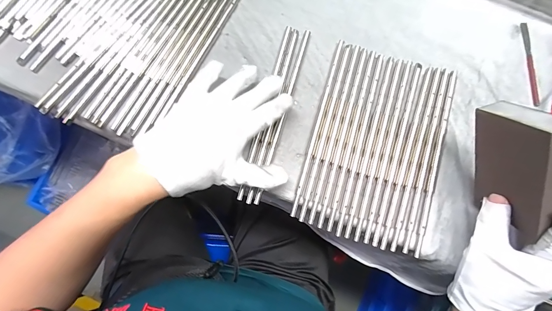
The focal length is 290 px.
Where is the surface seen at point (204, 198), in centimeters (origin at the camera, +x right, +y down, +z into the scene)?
(-21.3, 12.7, 85.5)

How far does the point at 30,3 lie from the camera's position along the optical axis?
351mm

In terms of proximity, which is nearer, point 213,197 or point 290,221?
point 290,221

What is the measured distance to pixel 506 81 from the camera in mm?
332

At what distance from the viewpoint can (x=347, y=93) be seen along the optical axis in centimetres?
33.1

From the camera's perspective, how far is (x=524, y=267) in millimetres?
234

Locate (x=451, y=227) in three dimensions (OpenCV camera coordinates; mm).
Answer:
(180, 74, 297)

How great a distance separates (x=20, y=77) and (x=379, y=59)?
0.430 metres

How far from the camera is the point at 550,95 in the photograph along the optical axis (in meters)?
0.319

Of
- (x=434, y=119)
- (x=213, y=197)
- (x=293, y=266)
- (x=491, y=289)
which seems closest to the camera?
(x=491, y=289)

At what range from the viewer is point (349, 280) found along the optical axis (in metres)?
1.114

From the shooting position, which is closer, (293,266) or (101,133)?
(101,133)

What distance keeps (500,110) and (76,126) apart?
3.521ft

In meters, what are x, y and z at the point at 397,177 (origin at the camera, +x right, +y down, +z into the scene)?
(0.130, 0.024, 0.309)

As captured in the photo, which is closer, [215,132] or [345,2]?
[215,132]

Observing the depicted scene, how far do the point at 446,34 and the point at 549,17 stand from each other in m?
0.123

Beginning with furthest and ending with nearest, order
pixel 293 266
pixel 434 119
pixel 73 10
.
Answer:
1. pixel 293 266
2. pixel 73 10
3. pixel 434 119

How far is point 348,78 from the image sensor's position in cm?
33.4

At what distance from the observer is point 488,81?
327 mm

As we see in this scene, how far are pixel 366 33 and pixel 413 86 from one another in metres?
0.087

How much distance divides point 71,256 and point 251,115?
0.198 m

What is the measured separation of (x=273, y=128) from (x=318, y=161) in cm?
6.2

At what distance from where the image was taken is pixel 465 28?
1.135 feet
